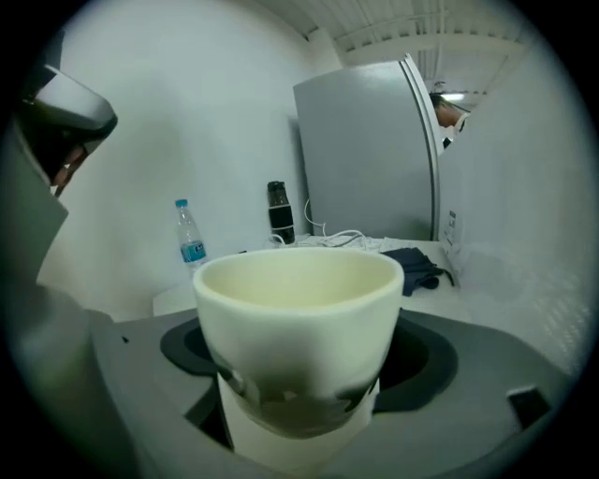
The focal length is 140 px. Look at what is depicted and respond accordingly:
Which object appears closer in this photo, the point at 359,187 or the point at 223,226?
the point at 223,226

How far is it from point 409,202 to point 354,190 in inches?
8.46

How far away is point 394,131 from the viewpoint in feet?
1.267

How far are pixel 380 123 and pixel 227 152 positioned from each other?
1.849ft

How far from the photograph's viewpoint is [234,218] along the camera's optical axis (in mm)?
460

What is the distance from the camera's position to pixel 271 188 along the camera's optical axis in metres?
0.524

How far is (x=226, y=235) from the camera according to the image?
0.441 m

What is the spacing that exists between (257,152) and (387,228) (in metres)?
0.600

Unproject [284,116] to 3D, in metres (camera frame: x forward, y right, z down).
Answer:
(0.602, -0.085, -0.637)

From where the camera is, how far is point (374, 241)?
437 mm

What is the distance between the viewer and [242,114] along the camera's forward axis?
43.3 cm

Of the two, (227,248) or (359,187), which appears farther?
(359,187)

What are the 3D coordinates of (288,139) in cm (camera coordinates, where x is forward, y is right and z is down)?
(64.3, -6.0, -50.8)

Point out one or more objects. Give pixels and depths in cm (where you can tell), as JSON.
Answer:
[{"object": "cup", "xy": [299, 318]}, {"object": "grey panel", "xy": [370, 158], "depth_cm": 45.7}]

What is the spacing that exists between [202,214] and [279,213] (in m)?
0.267

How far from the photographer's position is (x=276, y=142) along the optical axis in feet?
1.913

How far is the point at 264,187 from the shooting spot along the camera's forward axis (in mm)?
552

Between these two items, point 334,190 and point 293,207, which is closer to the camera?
point 334,190
